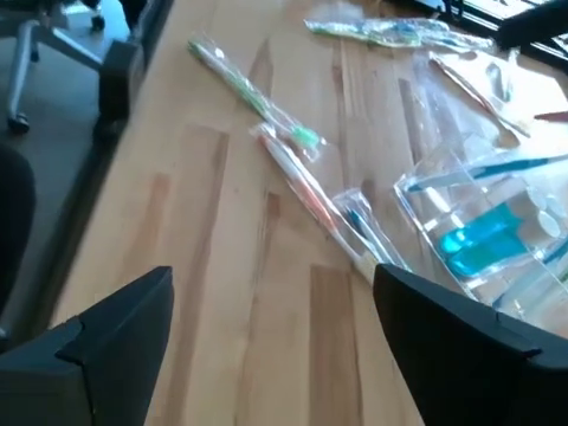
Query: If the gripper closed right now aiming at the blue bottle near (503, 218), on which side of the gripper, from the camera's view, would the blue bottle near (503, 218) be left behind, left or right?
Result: right
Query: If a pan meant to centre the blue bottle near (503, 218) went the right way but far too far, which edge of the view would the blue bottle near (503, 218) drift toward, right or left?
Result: left
